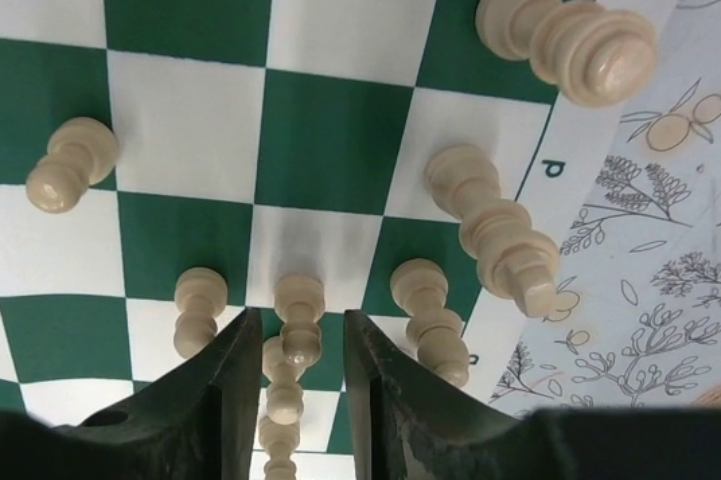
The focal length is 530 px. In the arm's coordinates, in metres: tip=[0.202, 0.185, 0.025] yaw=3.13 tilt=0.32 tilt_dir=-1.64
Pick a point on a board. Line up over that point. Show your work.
Board: at (280, 77)
Where the gripper would land: (299, 325)
Gap right in the picture ~ -0.004 m
Gap up in the picture ~ 0.065 m
Picture right, in the arm's axes = (cos(yaw), sin(yaw)) = (cos(3.13), sin(3.13)) = (-1.000, 0.012)
Picture up, in the arm's axes = (-sin(yaw), cos(yaw)) = (-0.012, -1.000)
Move = gap right * picture right + gap up * picture up = -0.004 * (-1.000, 0.012) + 0.065 * (-0.012, -1.000) = (0.003, -0.065) m
Goal = tip + move = (0.202, 0.185) + (0.003, -0.065) = (0.205, 0.120) m
Length of the move = sqrt(0.003**2 + (-0.065)**2) = 0.065 m
Lined up to begin with (within 0.02 m)? 0.065 >= 0.02, so no
